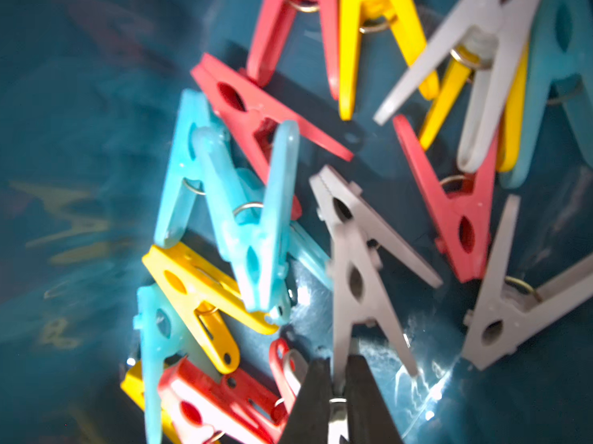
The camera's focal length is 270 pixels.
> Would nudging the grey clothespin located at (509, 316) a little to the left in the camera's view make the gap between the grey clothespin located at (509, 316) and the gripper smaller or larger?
smaller
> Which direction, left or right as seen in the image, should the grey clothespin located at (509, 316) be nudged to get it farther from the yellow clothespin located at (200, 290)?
right
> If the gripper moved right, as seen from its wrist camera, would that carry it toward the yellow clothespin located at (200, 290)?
no
